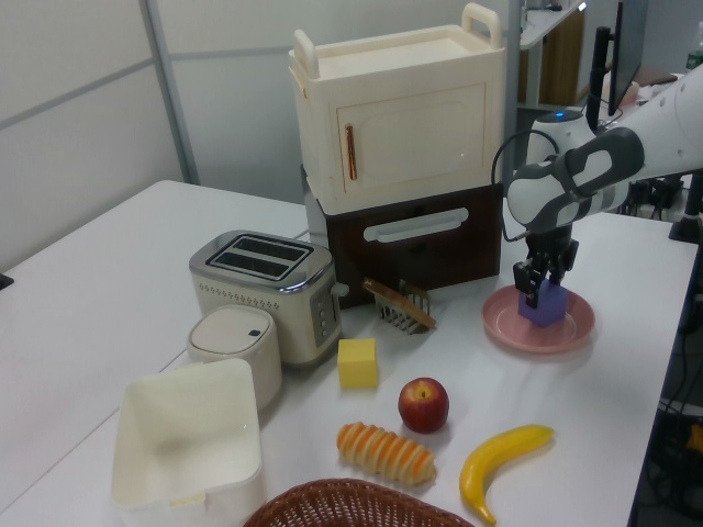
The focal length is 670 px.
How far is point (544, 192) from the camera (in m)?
0.918
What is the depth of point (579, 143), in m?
0.986
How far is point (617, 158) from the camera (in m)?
0.797
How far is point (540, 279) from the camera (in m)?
1.164
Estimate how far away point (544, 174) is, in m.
0.913
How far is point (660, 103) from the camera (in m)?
0.765
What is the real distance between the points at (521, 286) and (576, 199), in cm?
32.4
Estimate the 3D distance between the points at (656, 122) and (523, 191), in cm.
22.0
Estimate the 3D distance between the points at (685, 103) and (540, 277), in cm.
48.2
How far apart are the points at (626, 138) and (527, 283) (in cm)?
41.2
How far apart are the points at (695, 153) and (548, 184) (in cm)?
20.1
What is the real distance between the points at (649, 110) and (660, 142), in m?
0.042
